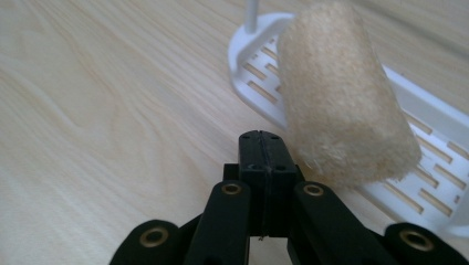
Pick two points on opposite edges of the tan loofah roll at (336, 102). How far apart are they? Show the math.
Physical size ≈ 8.4 cm
Edges: (297, 16), (371, 180)
Size in pixels = √((371 − 297)² + (180 − 16)²) = 180 px
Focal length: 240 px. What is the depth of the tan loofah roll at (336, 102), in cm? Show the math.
Distance from the camera = focal length × physical size / size in pixels = 240 × 8.4 / 180 = 11.2 cm
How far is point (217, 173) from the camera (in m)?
0.133
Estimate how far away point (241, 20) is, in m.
0.176
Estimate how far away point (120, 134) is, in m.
0.142
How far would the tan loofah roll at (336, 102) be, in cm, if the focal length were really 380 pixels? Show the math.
Distance from the camera = focal length × physical size / size in pixels = 380 × 8.4 / 180 = 17.7 cm
